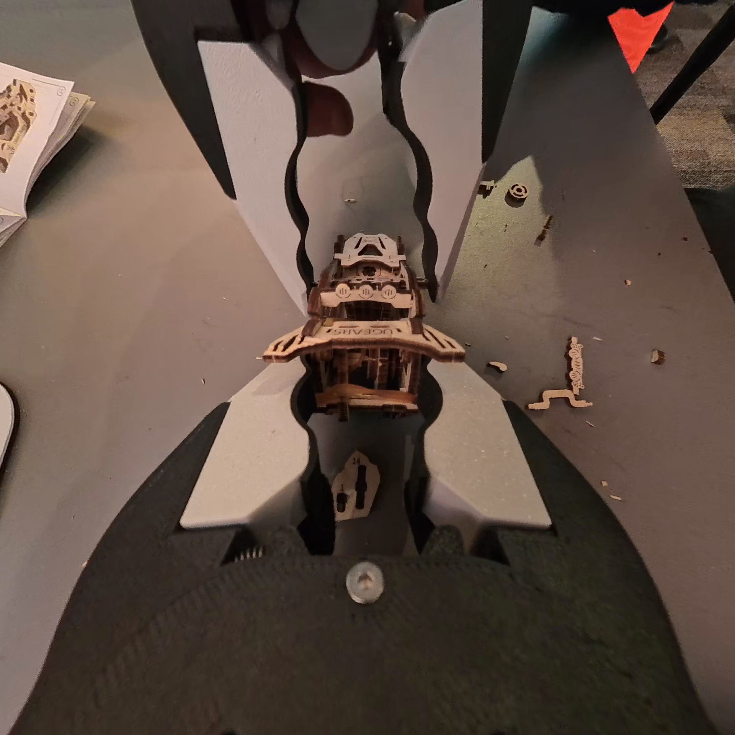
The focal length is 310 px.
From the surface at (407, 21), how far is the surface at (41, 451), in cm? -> The distance is about 22.9 centimetres.
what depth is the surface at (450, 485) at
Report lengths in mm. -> I'd estimate 68 millimetres.
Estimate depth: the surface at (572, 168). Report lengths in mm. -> The surface at (572, 168) sits about 212 millimetres away.
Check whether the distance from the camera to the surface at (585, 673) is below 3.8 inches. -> Yes
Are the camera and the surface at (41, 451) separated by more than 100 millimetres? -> Yes
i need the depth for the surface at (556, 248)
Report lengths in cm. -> Approximately 19.1 centimetres.
